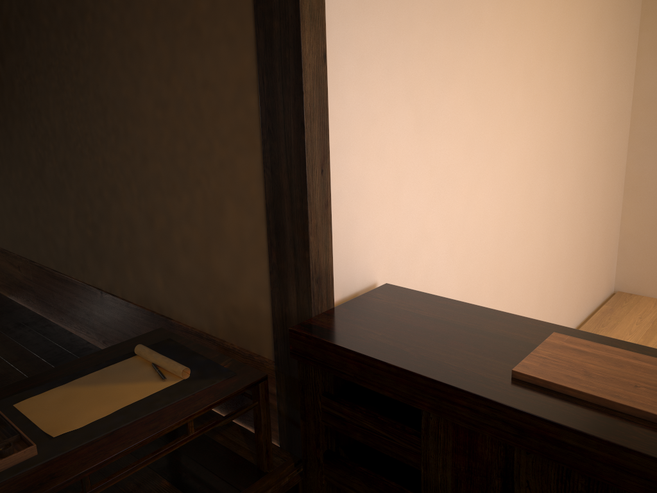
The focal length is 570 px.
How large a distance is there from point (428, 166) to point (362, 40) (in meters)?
0.60

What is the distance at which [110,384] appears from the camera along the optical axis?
5.75 feet

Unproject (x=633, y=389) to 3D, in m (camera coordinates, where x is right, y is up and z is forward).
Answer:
(0.66, -0.35, 1.24)

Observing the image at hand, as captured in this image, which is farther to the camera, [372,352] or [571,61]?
[571,61]

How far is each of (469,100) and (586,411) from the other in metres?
1.48

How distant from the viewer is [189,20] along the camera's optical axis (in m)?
1.86

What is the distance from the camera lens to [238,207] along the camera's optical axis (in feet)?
6.19

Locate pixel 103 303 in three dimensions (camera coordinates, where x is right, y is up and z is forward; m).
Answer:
(-1.06, -0.35, 2.68)

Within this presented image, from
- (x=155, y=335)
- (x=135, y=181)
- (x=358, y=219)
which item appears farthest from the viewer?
(x=135, y=181)

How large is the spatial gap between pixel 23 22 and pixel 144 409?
2028 millimetres

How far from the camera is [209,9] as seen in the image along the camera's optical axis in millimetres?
1782

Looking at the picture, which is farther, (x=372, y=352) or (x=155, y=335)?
(x=155, y=335)

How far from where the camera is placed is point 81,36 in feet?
7.67

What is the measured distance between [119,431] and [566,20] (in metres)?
2.88

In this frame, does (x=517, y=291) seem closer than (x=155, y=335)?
No

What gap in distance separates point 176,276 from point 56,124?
40.9 inches

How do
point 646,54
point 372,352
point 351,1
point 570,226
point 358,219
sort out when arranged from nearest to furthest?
point 372,352
point 351,1
point 358,219
point 570,226
point 646,54

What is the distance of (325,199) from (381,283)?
490 mm

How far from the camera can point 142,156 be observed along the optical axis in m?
2.22

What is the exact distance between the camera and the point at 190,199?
2059 millimetres

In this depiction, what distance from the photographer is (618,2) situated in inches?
143

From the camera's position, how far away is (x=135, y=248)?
7.88 ft

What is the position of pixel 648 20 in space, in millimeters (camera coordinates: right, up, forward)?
(2271, 1486, 4030)
